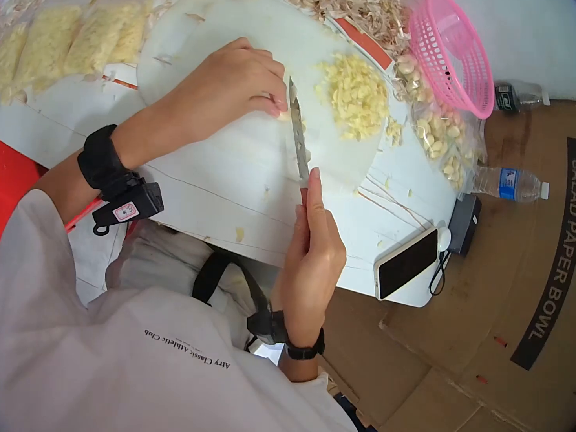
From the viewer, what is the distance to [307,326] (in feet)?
0.80

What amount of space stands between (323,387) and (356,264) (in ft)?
0.65

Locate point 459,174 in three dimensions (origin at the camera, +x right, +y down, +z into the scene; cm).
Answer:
(34.4, -7.9, 38.6)

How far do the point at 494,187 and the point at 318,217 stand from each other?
43.8cm

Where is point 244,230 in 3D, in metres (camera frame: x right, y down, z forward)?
(-0.048, 0.016, 0.264)

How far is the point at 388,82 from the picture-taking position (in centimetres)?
30.7

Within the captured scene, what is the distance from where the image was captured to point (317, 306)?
0.23 meters

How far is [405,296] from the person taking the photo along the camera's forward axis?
45.7cm

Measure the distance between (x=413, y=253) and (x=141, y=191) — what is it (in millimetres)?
529

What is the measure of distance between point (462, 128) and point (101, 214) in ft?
1.80

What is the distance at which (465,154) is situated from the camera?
38.6 centimetres

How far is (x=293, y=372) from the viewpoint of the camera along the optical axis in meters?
0.29

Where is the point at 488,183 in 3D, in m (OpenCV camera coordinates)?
(0.442, -0.067, 0.389)

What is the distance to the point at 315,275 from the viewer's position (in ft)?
0.72

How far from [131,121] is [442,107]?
0.47m

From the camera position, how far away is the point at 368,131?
0.969ft

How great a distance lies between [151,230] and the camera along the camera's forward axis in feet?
1.14

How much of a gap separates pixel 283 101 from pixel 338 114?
0.318ft
